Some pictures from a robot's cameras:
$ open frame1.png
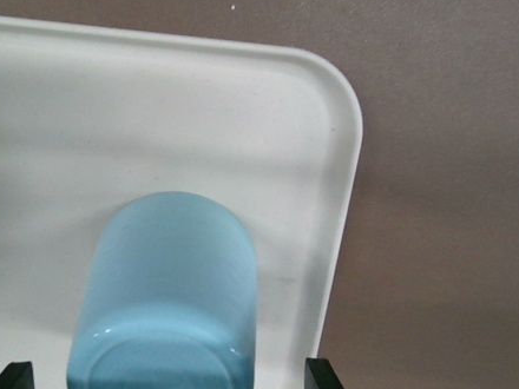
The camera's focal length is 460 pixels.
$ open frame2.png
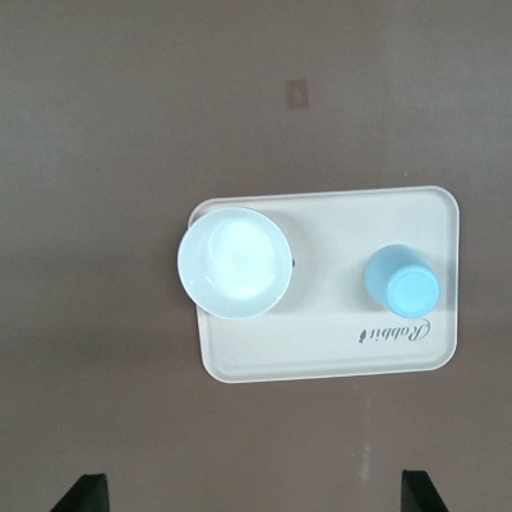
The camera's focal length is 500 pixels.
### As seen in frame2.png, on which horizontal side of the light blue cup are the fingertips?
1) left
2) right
1

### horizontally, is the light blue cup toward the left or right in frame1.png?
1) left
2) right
1

